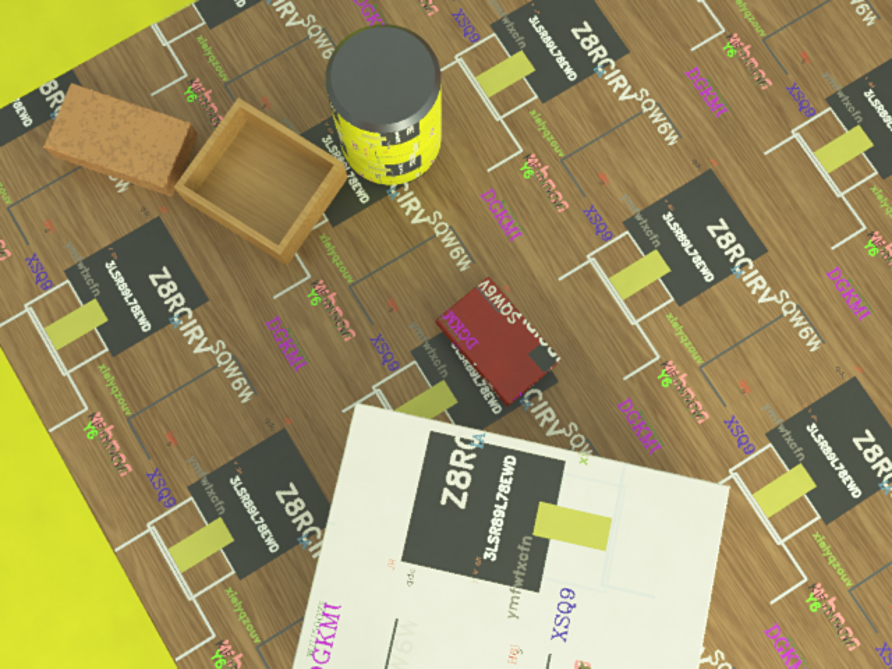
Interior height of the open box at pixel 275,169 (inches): 1.1 in
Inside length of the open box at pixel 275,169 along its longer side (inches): 3.2 in
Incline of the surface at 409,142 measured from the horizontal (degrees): 90 degrees
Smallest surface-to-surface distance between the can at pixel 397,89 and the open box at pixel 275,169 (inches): 0.3 in
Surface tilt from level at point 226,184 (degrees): 0 degrees
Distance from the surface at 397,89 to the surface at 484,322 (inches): 6.7 in
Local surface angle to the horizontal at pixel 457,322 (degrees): 0 degrees
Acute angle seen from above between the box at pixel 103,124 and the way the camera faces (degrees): 73 degrees
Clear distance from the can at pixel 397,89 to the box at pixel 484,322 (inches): 3.6 in
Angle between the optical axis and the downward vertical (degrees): 10 degrees
